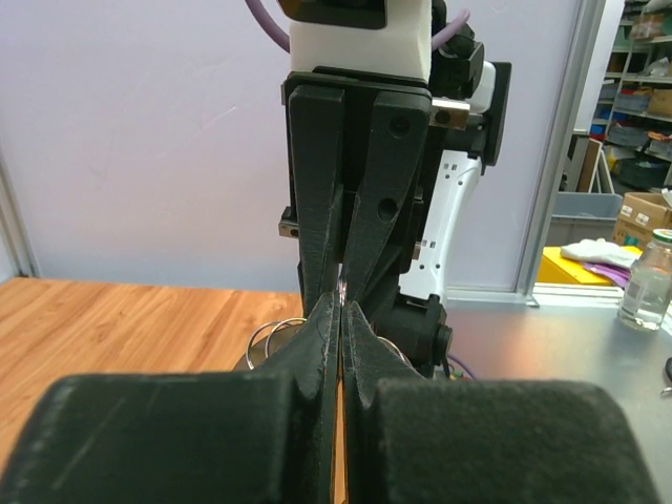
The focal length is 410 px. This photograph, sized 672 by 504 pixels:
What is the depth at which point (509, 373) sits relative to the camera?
0.59 metres

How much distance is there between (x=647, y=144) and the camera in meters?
4.84

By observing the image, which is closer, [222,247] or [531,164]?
[531,164]

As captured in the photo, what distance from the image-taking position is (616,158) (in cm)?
499.9

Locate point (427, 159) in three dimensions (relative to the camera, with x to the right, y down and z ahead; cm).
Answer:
(4.1, -4.6, 19.6)

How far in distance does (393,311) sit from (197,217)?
0.49 meters

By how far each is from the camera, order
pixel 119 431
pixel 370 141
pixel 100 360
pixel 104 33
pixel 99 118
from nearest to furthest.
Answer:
pixel 119 431 → pixel 370 141 → pixel 100 360 → pixel 104 33 → pixel 99 118

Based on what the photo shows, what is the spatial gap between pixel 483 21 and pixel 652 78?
5541 mm

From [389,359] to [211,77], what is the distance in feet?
2.36

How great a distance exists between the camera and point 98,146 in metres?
0.75

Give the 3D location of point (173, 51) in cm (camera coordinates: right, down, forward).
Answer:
(-28.0, -33.8, 67.4)

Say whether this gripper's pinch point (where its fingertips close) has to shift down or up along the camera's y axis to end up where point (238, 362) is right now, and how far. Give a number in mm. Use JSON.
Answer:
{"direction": "down", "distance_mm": 133}

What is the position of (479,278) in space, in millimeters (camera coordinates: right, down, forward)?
(270, 46, 810)

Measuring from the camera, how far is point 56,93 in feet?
2.33

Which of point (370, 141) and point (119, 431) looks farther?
point (370, 141)

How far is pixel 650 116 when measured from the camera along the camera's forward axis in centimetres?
478.8

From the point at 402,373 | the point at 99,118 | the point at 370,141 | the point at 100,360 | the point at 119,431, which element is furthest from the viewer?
the point at 99,118

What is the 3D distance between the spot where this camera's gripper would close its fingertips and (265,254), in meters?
0.69

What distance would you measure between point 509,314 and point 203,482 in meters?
0.78

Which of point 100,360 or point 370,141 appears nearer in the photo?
point 370,141

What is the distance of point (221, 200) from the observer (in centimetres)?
77.8

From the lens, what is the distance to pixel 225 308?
2.384ft

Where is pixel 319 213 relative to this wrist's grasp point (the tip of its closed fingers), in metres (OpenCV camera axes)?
(-0.009, -0.036, 0.020)

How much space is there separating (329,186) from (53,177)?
0.83 m

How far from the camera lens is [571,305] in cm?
77.2

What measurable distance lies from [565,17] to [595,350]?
0.52m

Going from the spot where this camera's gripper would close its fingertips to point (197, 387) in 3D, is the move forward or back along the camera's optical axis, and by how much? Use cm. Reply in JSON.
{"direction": "back", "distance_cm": 11.5}
